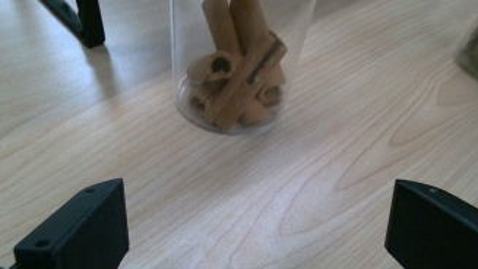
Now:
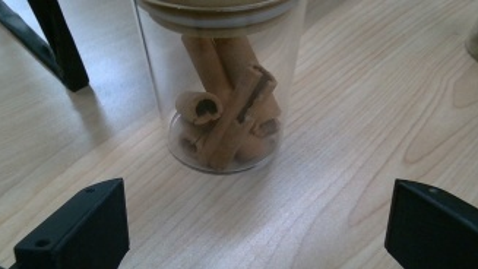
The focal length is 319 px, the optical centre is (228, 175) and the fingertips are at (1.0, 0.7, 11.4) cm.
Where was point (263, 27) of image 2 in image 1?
out of view
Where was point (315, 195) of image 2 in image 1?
[308, 161]
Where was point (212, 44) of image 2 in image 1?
[229, 11]
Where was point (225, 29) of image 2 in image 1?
out of view
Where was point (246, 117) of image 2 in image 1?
[255, 79]
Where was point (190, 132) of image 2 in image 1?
[200, 91]
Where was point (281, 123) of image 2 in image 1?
[284, 95]
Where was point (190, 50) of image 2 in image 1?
[207, 13]
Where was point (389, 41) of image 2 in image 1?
[386, 43]
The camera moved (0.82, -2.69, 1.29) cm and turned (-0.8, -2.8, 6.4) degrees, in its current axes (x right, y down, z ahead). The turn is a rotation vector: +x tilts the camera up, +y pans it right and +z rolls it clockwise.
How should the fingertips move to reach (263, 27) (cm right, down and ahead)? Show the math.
Match in image 1: out of view, so can't triangulate
Depth by eye ≈ 12.2 cm
Right of the camera = (x − centre x) × depth ÷ focal length = (263 − 228) × 12.2 ÷ 319 = 1.3 cm
Down from the camera = (y − centre y) × depth ÷ focal length = (27 − 175) × 12.2 ÷ 319 = -5.7 cm
From the fingertips = (right, down, depth) − fingertips = (1.3, -5.7, 12.2) − (1.0, 0.7, 11.4) = (0.3, -6.4, 0.8) cm
If I closed now, would that point be between the fingertips? no
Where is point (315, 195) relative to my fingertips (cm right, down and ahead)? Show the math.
Match in image 1: (308, 161)
Lens distortion: small
Corrected for the turn = (308, 161) rotated by (0.8, 2.8, -6.4) degrees = (322, 146)
Parallax in y = 146 − 195 = -49 px
Pixels from centre = 146 − 175 = -29 px
Depth = (focal length × move down − pixels from centre × move ahead) ÷ parallax = (319 × (-2.69) − (-29) × 1.29) ÷ (-49) = (-858.11 − (-37.41)) ÷ (-49) = -820.7 ÷ (-49) = 16.7 cm
Right of the camera = (x − centre x) × depth ÷ focal length = (315 − 228) × 16.7 ÷ 319 = 4.6 cm
Down from the camera = (y − centre y) × depth ÷ focal length = (195 − 175) × 16.7 ÷ 319 = 1.0 cm
From the fingertips = (right, down, depth) − fingertips = (4.6, 1.0, 16.7) − (1.0, 0.7, 11.4) = (3.6, 0.3, 5.3) cm
If I closed now, would that point be between the fingertips? no
